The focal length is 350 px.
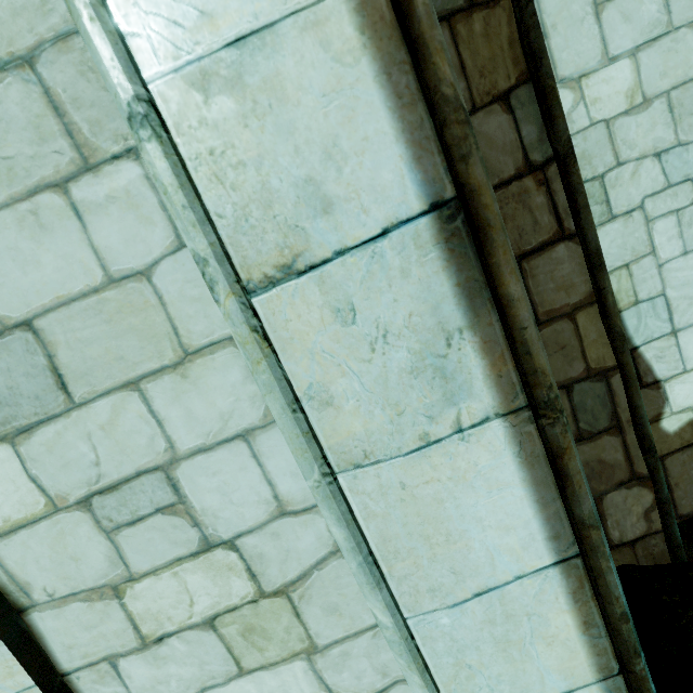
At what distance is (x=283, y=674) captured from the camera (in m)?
1.49

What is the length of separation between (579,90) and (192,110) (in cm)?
278

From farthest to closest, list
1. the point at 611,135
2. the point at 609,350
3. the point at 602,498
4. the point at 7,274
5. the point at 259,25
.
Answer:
the point at 611,135, the point at 602,498, the point at 609,350, the point at 7,274, the point at 259,25

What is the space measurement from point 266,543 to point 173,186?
1.28 metres

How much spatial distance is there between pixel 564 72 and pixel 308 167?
2.61 meters

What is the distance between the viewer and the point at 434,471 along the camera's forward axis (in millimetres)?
968

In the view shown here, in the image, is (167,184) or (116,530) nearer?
(167,184)

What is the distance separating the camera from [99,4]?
719 mm

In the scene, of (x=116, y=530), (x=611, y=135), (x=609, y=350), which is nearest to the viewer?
(x=116, y=530)

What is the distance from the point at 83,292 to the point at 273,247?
784mm

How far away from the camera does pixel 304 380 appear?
0.91 m

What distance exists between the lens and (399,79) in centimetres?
78

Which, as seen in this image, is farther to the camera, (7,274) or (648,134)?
(648,134)

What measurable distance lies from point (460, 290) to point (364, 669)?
1.67 metres

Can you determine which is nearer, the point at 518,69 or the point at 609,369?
the point at 518,69

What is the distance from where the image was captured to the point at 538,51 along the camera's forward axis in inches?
65.3

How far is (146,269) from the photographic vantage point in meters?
1.17

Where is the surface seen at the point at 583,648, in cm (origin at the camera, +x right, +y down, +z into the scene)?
(75, 96, 110)

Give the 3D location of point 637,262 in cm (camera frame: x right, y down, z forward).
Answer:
(217, -63, 258)

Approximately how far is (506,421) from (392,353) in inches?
14.6

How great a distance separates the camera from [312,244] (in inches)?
33.2

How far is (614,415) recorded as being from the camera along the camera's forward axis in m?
2.06

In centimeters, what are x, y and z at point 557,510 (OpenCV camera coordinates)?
(61, 47, 100)
